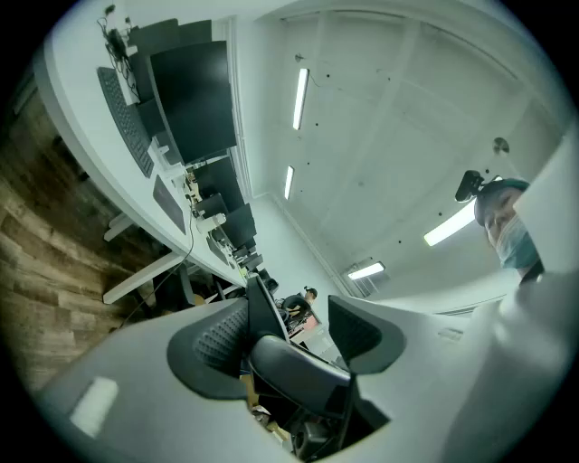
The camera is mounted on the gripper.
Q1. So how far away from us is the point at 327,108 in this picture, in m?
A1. 2.199 meters.

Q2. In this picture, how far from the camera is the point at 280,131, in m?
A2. 3.575 meters.

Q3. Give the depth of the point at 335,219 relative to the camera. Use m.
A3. 3.781 meters.

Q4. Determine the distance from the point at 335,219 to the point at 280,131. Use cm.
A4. 310.6 centimeters.

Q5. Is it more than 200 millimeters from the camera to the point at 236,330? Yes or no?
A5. No.

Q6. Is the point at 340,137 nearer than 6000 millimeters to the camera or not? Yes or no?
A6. Yes.

